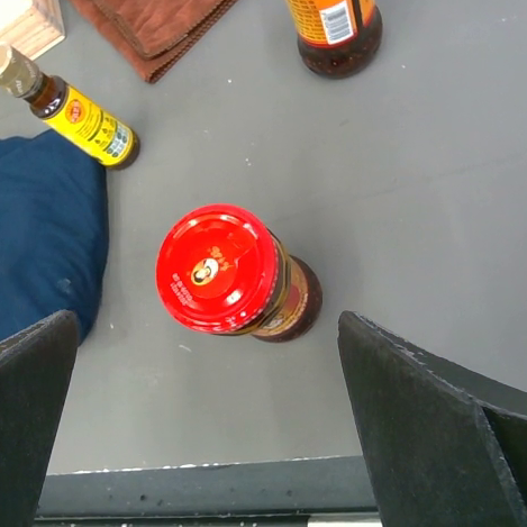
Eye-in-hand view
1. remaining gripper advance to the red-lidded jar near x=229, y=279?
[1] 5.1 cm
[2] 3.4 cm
[1]
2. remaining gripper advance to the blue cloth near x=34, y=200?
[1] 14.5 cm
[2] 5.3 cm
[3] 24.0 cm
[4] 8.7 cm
[3]
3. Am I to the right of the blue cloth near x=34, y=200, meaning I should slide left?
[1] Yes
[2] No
[1]
